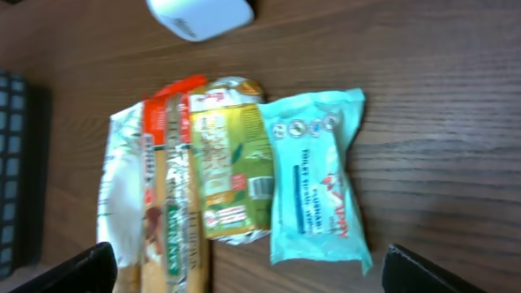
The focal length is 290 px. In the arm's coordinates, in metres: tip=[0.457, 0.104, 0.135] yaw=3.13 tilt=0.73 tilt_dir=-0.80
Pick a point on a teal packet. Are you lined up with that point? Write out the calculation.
Teal packet: at (312, 120)
Spot straight below the gripper: (339, 216)
Error right in the image ≈ -0.019 m
Error up in the image ≈ 0.067 m
Image right, in the arm's axes = (cos(yaw), sin(yaw)) = (cos(3.13), sin(3.13)) = (-1.000, 0.012)
Image up, in the arm's axes = (-sin(yaw), cos(yaw)) = (-0.012, -1.000)
Move = error right × image right + error up × image up = -0.019 × (-1.000, 0.012) + 0.067 × (-0.012, -1.000) = (0.018, -0.067) m
Goal = tip + move = (0.457, 0.104) + (0.018, -0.067) = (0.475, 0.037) m
Length of the move = √(0.018² + (-0.067)²) = 0.069 m
Lined up (within 0.02 m)? 0.069 ≥ 0.02, so no
